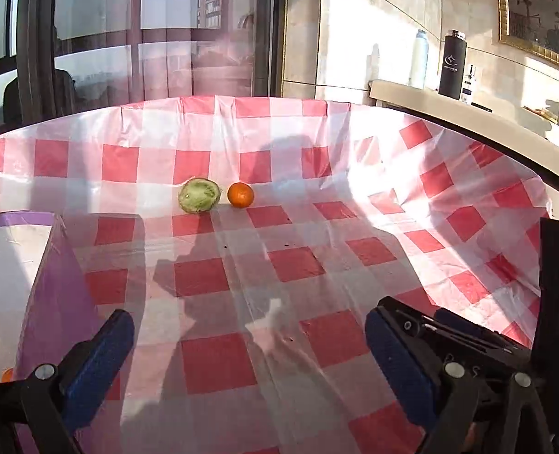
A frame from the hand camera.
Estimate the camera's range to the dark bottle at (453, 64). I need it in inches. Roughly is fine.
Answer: 21
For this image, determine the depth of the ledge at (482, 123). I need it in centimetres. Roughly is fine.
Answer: 46
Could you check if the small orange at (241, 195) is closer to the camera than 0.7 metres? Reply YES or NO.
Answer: YES
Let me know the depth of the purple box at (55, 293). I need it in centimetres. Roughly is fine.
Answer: 13
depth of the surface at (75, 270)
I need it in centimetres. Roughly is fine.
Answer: 18
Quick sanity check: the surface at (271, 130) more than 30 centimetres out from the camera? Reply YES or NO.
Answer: YES
